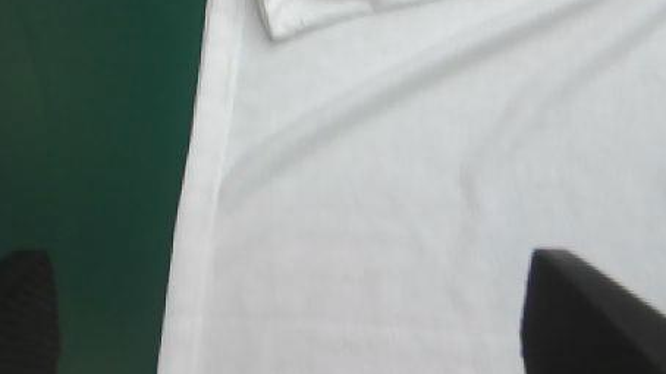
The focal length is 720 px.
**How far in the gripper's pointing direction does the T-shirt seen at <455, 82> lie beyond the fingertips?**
29.6 cm

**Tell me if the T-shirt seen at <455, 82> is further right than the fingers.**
yes

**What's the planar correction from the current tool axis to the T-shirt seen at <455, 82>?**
right by 9.8 cm, down by 6.3 cm

